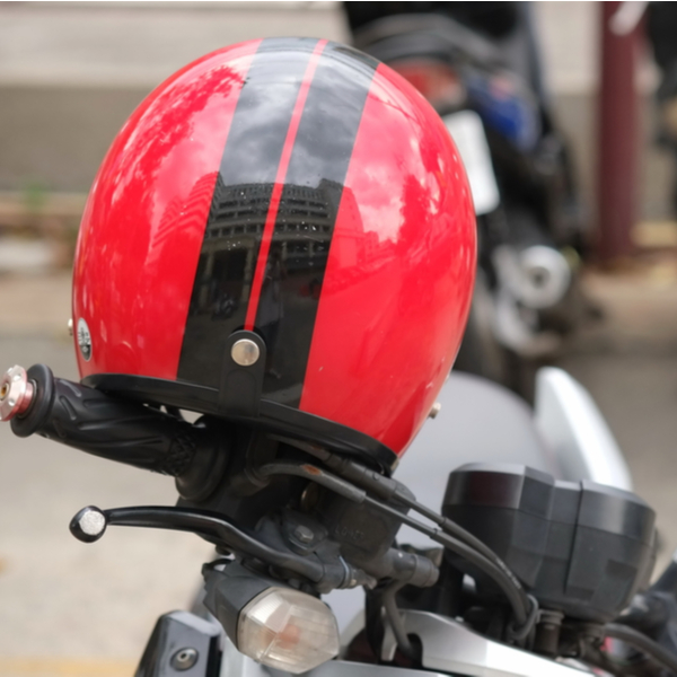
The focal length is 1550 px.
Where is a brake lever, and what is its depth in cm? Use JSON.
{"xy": [218, 535], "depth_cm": 97.5}
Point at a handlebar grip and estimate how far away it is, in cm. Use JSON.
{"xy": [106, 425], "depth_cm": 96.0}
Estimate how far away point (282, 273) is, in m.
0.957
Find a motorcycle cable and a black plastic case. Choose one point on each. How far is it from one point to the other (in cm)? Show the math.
Motorcycle cable: at (433, 534), depth ≈ 101.2 cm
Black plastic case: at (557, 536), depth ≈ 107.1 cm
Offset across the image ≈ 9.0 cm
Depth offset = 107.1 - 101.2 = 5.9 cm
Total distance = √(offset across the image² + depth offset²) = √(9.0² + 5.9²) = 10.8 cm
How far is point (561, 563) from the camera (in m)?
1.069
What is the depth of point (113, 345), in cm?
98.7
